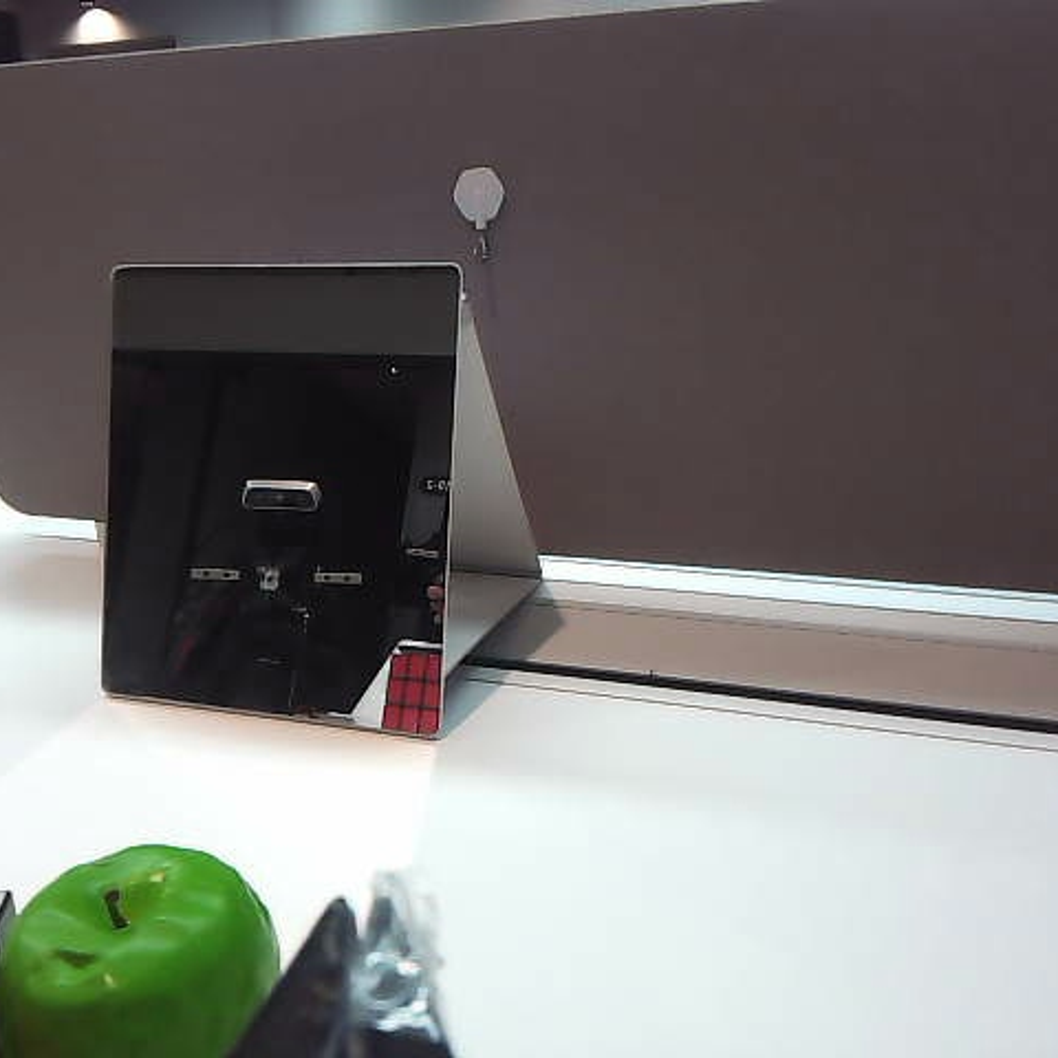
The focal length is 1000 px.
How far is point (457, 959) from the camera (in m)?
0.36
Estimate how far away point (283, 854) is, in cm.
41.7
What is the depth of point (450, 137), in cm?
60.1
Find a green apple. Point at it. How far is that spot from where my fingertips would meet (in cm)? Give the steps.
Where the fingertips would meet: pixel (366, 916), depth ≈ 9.6 cm
Green apple: pixel (142, 957), depth ≈ 26.6 cm
Ahead = object depth - fingertip depth = 26.6 - 9.6 = 17.0 cm
Right of the fingertips ≈ -7.5 cm
Down from the fingertips ≈ 7.7 cm
Distance = √(ahead² + right² + down²) = √(17.0² + (-7.5)² + 7.7²) = 20.1 cm
